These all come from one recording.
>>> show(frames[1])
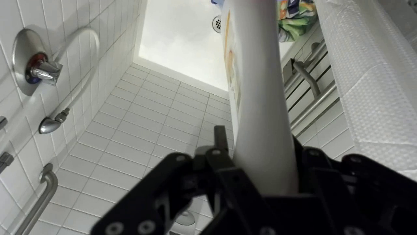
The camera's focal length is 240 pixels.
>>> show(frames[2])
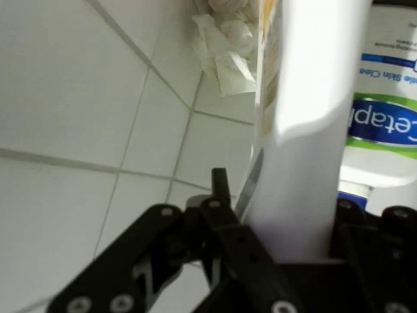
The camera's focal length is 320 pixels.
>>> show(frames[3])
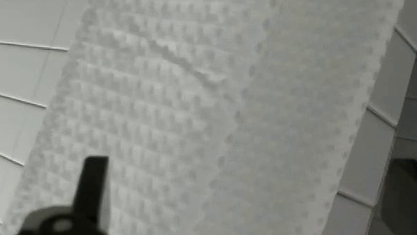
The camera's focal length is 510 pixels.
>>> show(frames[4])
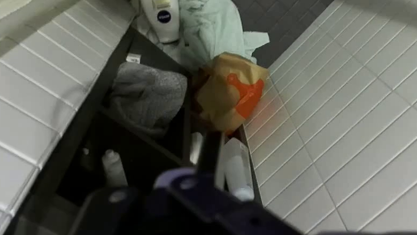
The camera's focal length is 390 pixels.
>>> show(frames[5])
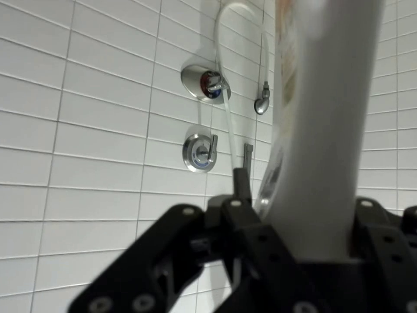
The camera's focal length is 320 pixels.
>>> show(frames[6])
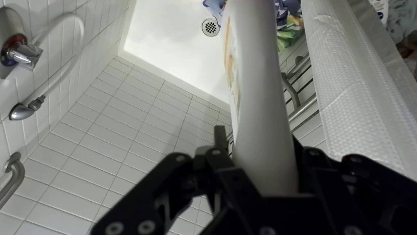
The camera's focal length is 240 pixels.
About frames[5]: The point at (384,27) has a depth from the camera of 128 centimetres.
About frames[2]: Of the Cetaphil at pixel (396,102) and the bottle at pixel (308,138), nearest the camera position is the bottle.
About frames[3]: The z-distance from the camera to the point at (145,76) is 23 centimetres.
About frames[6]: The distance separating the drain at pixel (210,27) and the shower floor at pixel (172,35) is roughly 28 centimetres.
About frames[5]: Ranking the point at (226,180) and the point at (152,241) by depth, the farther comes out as the point at (226,180).
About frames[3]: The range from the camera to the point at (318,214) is 27 centimetres.
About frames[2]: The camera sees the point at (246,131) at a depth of 30 centimetres.
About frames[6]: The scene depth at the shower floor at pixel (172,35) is 164 centimetres.
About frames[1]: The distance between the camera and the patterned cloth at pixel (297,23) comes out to 130 centimetres.
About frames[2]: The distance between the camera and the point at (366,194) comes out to 25 centimetres.
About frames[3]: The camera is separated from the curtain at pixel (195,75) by 21 centimetres.
